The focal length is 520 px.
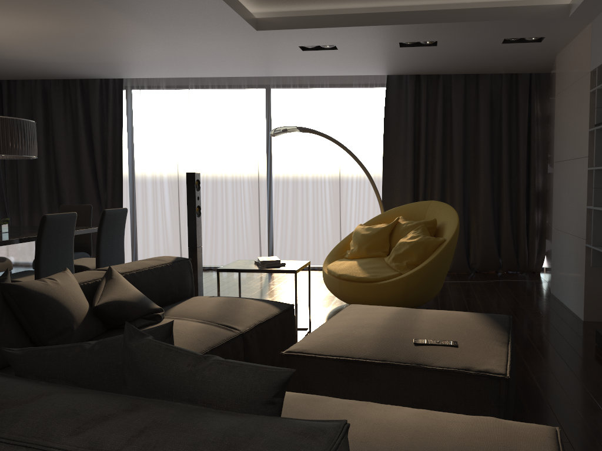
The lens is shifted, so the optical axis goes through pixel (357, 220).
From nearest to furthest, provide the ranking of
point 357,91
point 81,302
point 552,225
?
point 81,302, point 552,225, point 357,91

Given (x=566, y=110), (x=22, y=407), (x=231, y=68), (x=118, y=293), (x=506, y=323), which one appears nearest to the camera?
(x=22, y=407)

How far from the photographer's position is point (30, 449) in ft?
3.42

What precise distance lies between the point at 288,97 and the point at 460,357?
17.2ft

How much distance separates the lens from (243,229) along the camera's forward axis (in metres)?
7.04

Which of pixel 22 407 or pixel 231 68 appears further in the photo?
pixel 231 68

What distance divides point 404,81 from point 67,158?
4544 millimetres

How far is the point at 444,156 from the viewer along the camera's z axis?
6.58 meters

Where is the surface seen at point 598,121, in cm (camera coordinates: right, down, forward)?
(192, -79, 412)

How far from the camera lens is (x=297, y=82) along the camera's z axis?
22.5 ft

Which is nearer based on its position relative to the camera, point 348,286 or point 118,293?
point 118,293

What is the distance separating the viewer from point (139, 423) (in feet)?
3.52

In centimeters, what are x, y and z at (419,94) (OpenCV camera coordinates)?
(78, -158, 650)

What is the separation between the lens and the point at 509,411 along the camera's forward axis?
2204 millimetres

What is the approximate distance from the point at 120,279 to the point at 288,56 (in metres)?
3.30

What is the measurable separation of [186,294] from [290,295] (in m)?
1.99

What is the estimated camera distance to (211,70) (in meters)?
6.05

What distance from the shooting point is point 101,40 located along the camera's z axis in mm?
4767

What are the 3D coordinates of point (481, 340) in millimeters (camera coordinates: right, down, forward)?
(604, 591, 2535)

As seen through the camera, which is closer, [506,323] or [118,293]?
[118,293]

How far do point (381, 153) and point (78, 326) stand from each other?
5.01 meters

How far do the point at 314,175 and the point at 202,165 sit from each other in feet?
5.00

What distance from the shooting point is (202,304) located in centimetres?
317
